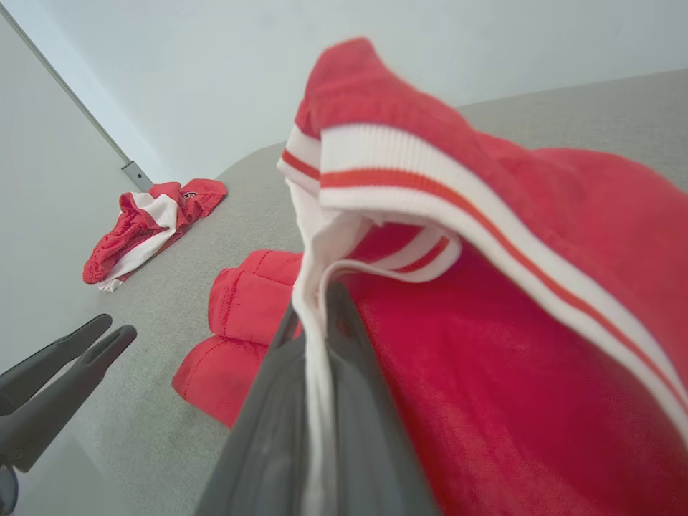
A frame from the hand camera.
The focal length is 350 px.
How far away does the spot at (521, 99) sit from the point where this was shot?
[1] 34.5 cm [2] 58.1 cm
1
What depth would a depth sensor at the camera report for the spot at (1, 454)?
[1] 8.1 cm [2] 14.0 cm
2
If I'm looking through this camera, how far away is the spot at (183, 275)?
[1] 78.2 cm [2] 36.5 cm [3] 8.0 cm [4] 17.0 cm
2
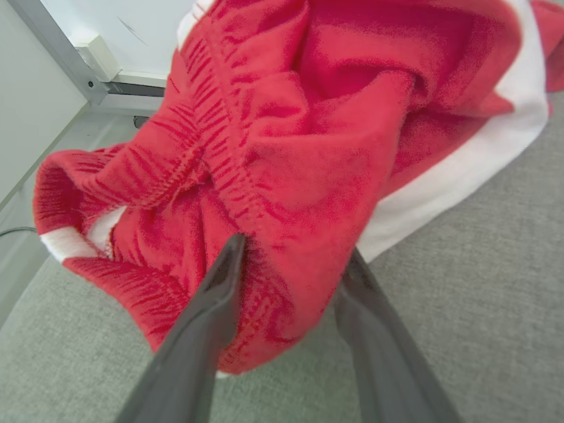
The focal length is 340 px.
How far away does the metal frame leg at pixel (61, 53) sit from the point where this was shot?
[1] 106.8 cm [2] 61.7 cm
2
What depth would a depth sensor at the camera report for the spot at (42, 19)?
[1] 57.8 cm [2] 28.0 cm [3] 246.7 cm [4] 119.4 cm
1
If I'm looking through this camera, how far away is the spot at (233, 418)?
[1] 27.7 cm [2] 46.2 cm [3] 9.9 cm [4] 16.6 cm
3
